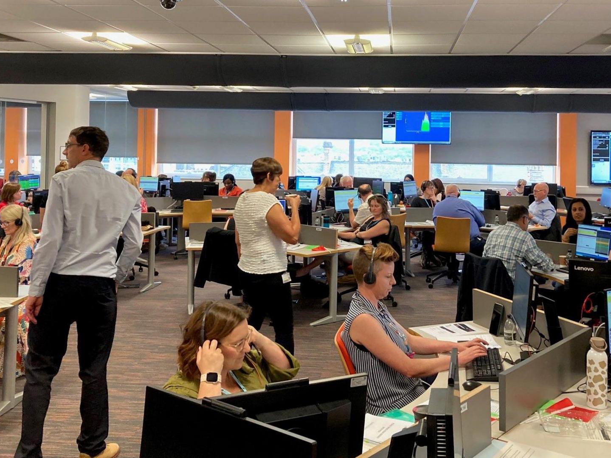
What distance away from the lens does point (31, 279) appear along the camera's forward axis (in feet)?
8.88

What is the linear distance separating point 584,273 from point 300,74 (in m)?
5.42

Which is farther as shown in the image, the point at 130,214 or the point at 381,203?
the point at 381,203

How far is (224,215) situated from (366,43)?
394 cm

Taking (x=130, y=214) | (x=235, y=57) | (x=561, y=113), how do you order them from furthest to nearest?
(x=561, y=113) > (x=235, y=57) > (x=130, y=214)

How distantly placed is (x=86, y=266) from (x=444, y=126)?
11.5 m

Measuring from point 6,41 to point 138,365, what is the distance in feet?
16.9

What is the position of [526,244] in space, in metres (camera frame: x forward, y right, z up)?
(4.76, 1.84, -0.13)

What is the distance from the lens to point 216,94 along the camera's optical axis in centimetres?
1225

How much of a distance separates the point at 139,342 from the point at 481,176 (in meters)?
10.7

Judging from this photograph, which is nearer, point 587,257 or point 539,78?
point 587,257

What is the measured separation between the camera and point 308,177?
12169 mm

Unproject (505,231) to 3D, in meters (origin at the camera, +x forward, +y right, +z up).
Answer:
(4.83, 1.69, -0.02)

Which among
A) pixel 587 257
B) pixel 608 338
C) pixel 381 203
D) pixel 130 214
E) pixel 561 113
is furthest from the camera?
pixel 561 113

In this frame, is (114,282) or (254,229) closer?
(114,282)

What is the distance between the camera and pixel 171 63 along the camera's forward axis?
26.0 feet

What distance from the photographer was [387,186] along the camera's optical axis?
13941 mm

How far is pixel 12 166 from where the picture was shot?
1261 cm

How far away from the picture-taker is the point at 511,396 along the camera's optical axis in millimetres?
1999

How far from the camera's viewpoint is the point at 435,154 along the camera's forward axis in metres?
13.8

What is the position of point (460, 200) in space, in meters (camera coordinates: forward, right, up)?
(7.74, 2.08, 0.38)

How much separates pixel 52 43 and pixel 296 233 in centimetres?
555

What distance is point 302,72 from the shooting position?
776cm
